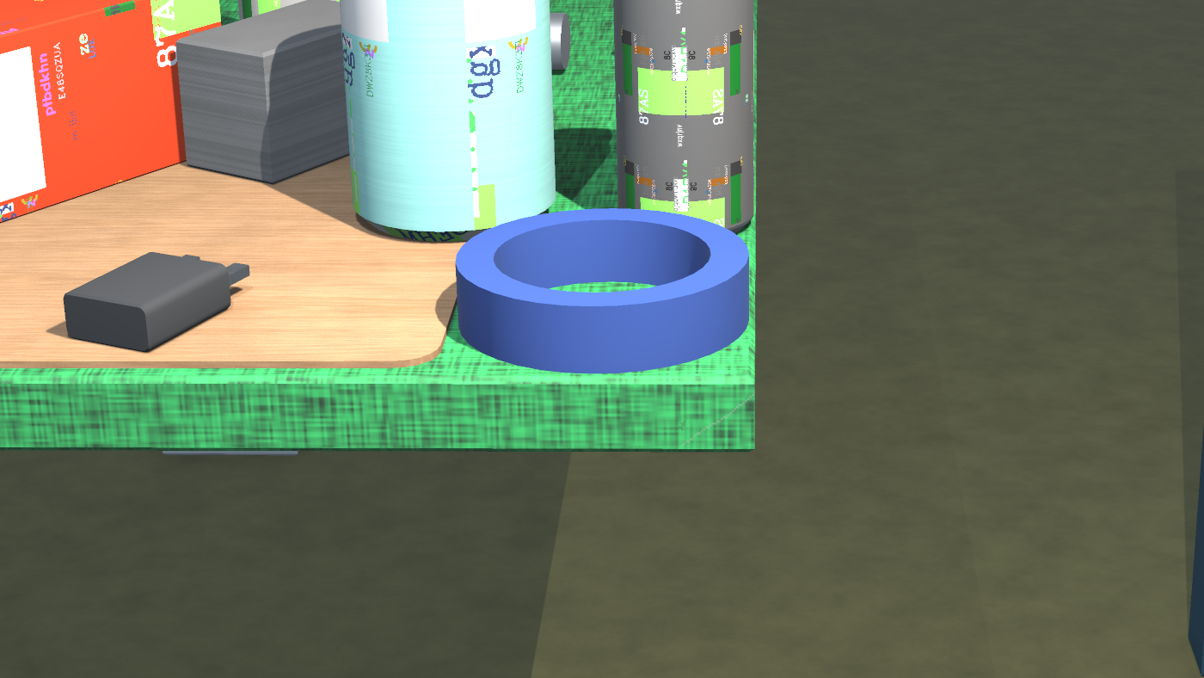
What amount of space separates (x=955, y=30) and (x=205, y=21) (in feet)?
13.211

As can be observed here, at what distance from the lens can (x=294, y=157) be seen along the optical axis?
1.001 m

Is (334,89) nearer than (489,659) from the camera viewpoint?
Yes

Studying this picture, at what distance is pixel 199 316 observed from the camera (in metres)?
0.841

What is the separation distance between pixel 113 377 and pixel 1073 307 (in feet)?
9.012

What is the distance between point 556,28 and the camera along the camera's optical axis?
3.740 feet

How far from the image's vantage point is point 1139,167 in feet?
13.220

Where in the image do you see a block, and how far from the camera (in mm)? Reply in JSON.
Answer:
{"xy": [266, 93], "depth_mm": 980}

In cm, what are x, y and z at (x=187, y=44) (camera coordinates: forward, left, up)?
(99.8, 17.2, 12.2)

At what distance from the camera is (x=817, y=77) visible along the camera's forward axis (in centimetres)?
460.4

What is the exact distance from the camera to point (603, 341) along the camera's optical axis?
2.614 feet

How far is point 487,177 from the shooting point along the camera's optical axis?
91.1 centimetres

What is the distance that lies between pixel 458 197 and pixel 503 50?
5.8 centimetres

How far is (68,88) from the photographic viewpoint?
3.180ft

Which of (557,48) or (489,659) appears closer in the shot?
(557,48)

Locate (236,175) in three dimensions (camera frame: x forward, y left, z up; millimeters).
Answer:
(1006, 153, 68)

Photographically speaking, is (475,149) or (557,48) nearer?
(475,149)

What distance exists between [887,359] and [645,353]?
8.165ft
